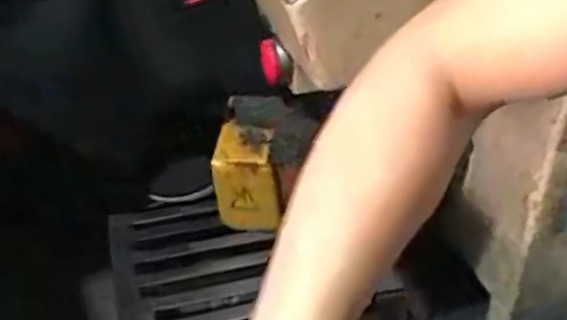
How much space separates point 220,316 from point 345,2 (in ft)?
1.841

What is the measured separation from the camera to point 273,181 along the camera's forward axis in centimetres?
119.9

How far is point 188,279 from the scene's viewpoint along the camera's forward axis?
45.32 inches

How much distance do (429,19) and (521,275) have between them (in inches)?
35.04

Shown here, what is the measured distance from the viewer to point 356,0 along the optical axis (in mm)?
806

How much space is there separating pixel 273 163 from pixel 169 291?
10.87 inches

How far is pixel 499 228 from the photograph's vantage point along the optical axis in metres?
1.211

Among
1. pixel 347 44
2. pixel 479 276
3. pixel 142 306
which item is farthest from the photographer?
pixel 479 276

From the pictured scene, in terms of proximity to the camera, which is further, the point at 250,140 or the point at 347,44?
the point at 250,140

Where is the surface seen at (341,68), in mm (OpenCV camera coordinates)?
(67, -108, 826)

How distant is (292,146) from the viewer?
1.215m

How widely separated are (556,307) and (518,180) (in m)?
0.274

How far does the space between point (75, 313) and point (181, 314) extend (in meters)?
0.188

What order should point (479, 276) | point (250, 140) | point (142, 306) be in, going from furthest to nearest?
point (479, 276) > point (250, 140) > point (142, 306)

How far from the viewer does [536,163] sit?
113.6 centimetres

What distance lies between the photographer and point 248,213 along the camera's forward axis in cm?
121.8

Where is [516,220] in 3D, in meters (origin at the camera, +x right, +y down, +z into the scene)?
(0.384, 0.099, 1.171)

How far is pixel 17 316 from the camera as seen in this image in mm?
1098

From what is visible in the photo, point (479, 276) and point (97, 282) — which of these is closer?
point (97, 282)

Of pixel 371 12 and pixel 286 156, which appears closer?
pixel 371 12

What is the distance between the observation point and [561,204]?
3.619 feet

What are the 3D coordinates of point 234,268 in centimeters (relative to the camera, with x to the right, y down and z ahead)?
(-8.3, 18.5, 118.3)

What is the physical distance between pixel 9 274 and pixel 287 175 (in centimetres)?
48.7
